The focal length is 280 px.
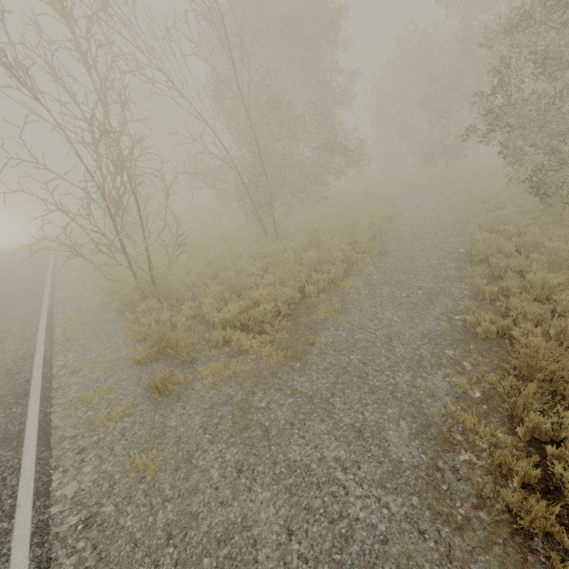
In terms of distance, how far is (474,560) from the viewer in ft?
9.23

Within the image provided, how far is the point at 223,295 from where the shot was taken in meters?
8.85

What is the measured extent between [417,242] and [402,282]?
3.74 m

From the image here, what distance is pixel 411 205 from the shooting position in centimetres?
1711

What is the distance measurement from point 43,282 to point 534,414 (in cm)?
1718

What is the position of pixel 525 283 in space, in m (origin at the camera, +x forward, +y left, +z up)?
(6.92, -5.87, 0.03)

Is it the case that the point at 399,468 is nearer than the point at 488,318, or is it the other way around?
the point at 399,468

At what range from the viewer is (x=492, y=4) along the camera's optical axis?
16.8m

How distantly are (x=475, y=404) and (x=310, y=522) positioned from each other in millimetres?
3096

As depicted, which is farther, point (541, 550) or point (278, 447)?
point (278, 447)

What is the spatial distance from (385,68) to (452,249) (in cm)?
2578

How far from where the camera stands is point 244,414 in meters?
4.75

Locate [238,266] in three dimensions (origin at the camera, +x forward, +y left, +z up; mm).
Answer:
(11039, 1777, 707)

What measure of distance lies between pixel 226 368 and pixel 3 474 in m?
3.56

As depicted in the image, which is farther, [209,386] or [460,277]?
[460,277]

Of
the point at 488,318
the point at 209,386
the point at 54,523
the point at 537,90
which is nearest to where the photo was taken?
the point at 54,523

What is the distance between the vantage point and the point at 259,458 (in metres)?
4.02

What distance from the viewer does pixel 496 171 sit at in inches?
773

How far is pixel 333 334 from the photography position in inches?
263

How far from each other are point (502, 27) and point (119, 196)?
14.0m

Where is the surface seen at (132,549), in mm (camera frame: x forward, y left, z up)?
(3256, 1745, -3037)

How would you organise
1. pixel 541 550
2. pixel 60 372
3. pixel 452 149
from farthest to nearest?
pixel 452 149 → pixel 60 372 → pixel 541 550
